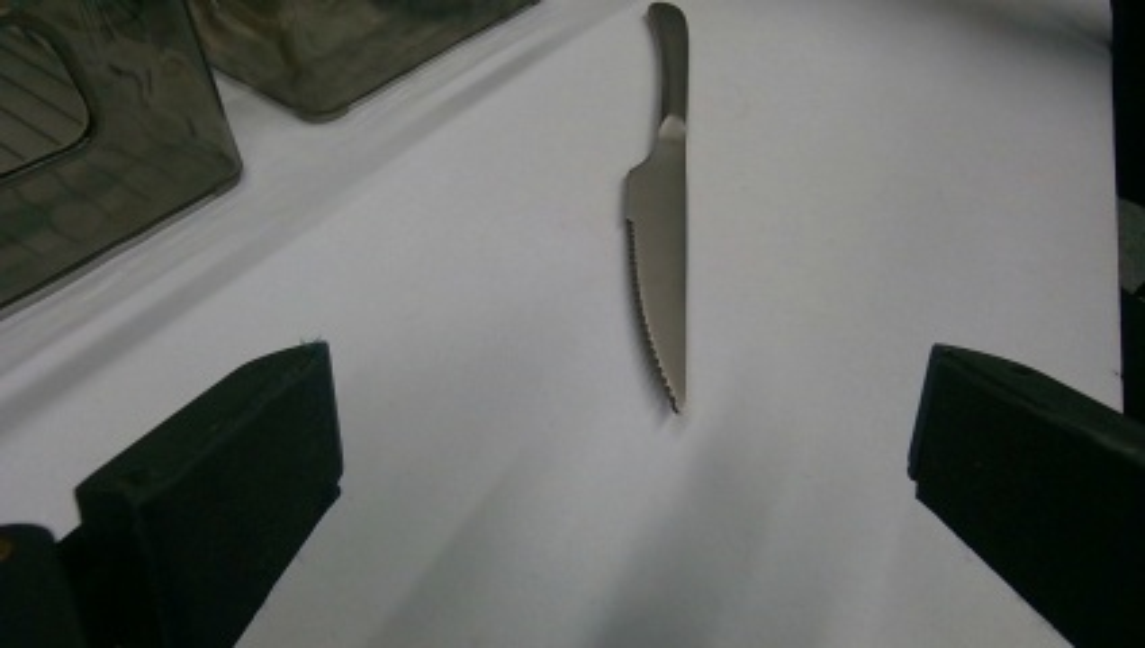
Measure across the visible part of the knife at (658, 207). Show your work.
Physical span ≈ 2.1 cm
Edges: (624, 207), (684, 208)
Span in pixels = √((684 - 624)² + (208 - 207)²) = 60 px
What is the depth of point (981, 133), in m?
0.265
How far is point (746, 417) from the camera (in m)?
0.160
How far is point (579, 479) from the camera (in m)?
0.143
